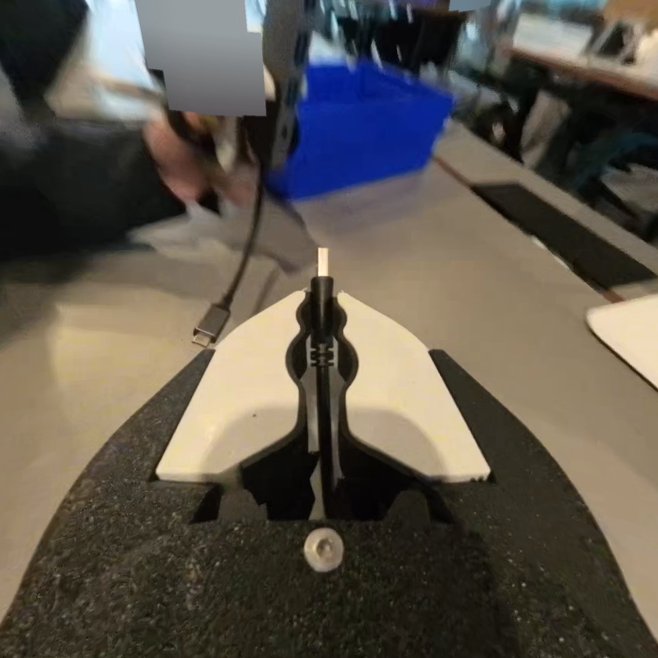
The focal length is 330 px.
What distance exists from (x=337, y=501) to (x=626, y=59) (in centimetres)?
212.6

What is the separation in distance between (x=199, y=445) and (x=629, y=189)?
365.4 centimetres

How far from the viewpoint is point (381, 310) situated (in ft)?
0.989

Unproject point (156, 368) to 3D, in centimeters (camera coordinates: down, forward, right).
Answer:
(2.8, 23.3, -12.3)

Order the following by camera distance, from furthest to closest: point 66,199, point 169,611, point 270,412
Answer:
point 66,199, point 270,412, point 169,611

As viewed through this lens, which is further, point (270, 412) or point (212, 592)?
point (270, 412)

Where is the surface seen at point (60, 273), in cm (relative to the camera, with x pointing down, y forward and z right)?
(-4.8, 28.0, -23.2)

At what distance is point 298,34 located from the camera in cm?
14.2

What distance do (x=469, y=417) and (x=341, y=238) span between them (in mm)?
320

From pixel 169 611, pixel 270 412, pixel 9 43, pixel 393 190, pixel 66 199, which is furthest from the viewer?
pixel 9 43

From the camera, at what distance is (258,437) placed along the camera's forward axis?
7.0cm

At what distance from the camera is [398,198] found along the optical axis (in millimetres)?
454

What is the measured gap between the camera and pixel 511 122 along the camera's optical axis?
2118mm

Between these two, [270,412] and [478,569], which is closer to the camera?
[478,569]

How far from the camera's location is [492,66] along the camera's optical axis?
3.685m

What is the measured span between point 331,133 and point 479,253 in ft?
0.719

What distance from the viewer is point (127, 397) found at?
0.707 feet

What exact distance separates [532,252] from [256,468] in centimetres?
44.2

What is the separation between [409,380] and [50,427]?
0.734ft

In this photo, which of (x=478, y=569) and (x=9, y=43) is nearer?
(x=478, y=569)

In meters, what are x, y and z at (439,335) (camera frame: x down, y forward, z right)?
(0.005, 0.290, 0.096)

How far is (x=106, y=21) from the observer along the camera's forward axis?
3.204 ft

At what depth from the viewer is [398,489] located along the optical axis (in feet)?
0.218
